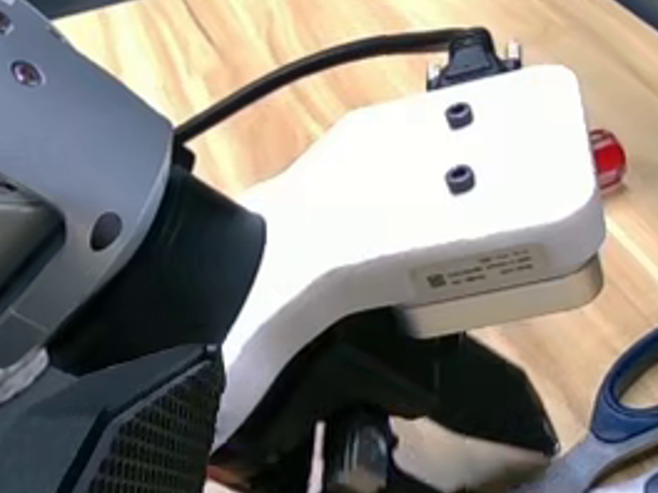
[INFO] the spot at (624, 185) observed depth: 37 centimetres.
[INFO] camera-to-spot at (230, 474) distance: 22 centimetres.
[INFO] the spot at (624, 185) / the spot at (442, 317) distance: 21 centimetres.
[INFO] the spot at (392, 175) camera distance: 19 centimetres.
[INFO] camera range to the spot at (310, 190): 20 centimetres.
[INFO] closer to camera (the spot at (527, 471) vs the spot at (255, 63)): The spot at (527, 471).
[INFO] the spot at (442, 317) depth value: 18 centimetres.
